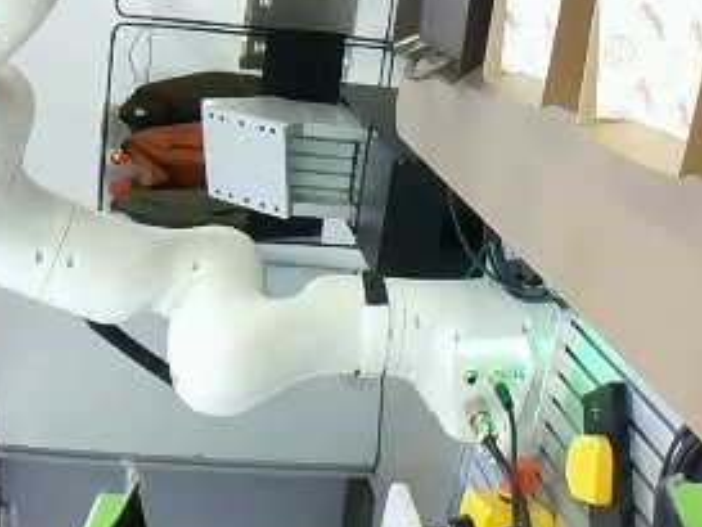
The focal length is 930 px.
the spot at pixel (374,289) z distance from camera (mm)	1015
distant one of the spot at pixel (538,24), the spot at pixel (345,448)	spot at pixel (345,448)
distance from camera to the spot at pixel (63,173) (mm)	4261
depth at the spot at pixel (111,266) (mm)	897
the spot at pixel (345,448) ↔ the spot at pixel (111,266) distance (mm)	4091
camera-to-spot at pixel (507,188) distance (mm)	738
